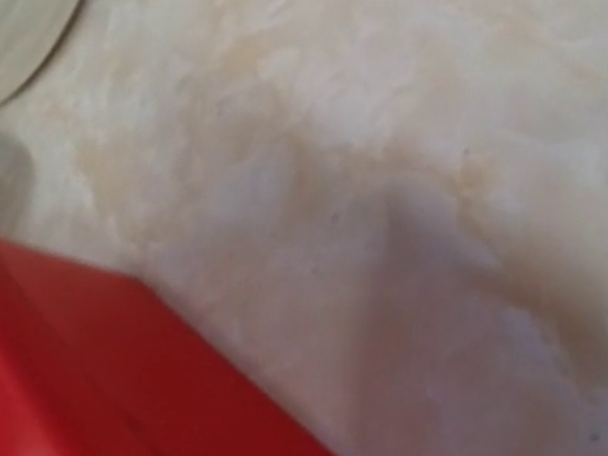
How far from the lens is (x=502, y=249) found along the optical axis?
156 mm

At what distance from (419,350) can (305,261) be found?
0.037 meters

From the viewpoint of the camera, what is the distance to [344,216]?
0.181 m

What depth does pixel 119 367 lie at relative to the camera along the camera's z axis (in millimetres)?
150

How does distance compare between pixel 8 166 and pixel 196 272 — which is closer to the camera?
pixel 196 272

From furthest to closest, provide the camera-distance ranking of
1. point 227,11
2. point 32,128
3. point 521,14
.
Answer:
point 32,128 > point 227,11 > point 521,14

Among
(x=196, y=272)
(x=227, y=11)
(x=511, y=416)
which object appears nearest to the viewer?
(x=511, y=416)

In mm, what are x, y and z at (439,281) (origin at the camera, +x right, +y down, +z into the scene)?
(28, 11, 162)

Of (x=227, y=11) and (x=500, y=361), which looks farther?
(x=227, y=11)

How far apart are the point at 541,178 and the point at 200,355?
8.6 centimetres

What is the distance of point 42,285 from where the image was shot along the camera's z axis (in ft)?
0.554

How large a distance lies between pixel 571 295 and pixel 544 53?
0.052m

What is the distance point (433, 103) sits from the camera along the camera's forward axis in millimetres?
174

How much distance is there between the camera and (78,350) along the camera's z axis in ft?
0.484

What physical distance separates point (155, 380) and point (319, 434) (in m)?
0.038

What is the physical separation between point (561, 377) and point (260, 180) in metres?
0.091

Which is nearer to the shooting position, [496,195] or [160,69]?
[496,195]

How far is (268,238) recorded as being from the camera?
19.2 cm

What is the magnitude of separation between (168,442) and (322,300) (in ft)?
0.187

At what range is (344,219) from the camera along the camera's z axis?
18.1 centimetres

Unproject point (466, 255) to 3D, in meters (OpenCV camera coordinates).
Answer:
(0.033, 0.006, 0.160)

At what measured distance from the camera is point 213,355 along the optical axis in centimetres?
18.7

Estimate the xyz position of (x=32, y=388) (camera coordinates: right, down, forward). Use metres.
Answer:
(-0.044, 0.026, 0.125)
